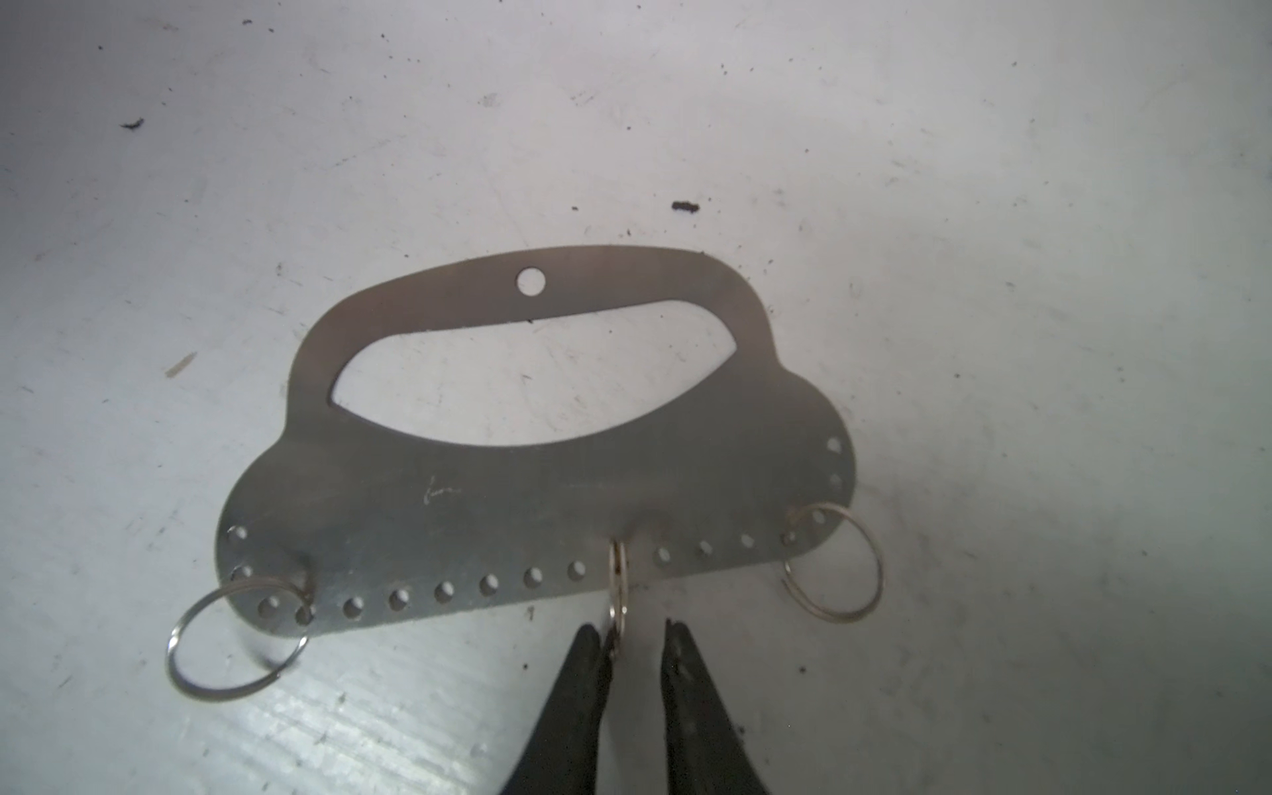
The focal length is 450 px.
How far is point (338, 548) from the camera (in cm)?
10.5
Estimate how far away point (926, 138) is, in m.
0.138
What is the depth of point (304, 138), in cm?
13.1
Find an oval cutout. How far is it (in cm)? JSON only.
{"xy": [558, 379], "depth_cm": 11.6}
